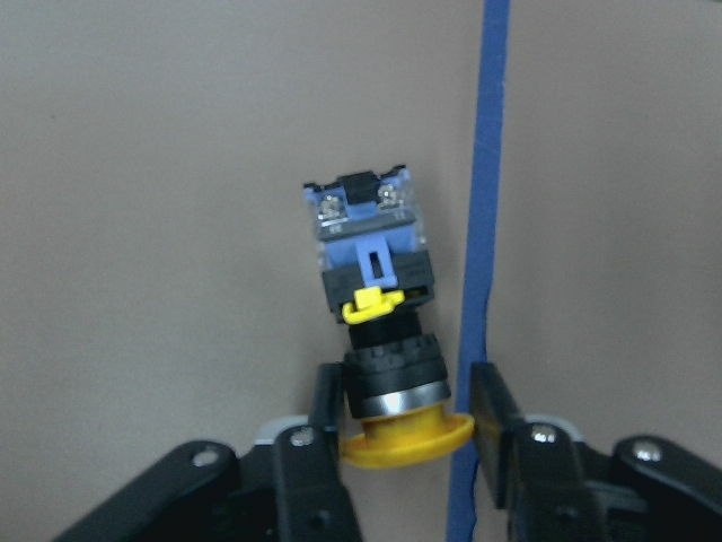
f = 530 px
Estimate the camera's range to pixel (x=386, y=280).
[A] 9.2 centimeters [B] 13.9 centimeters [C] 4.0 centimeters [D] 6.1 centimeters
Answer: B
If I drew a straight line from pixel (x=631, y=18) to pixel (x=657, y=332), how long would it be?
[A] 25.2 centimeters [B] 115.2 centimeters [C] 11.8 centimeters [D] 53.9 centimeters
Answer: C
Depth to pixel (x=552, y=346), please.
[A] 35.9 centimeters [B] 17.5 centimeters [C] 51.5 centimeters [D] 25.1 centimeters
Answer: B
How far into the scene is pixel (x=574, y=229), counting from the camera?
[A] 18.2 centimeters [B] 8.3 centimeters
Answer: A
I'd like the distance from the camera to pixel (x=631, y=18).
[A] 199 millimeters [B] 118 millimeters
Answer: A
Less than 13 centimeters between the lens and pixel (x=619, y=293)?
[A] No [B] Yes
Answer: A
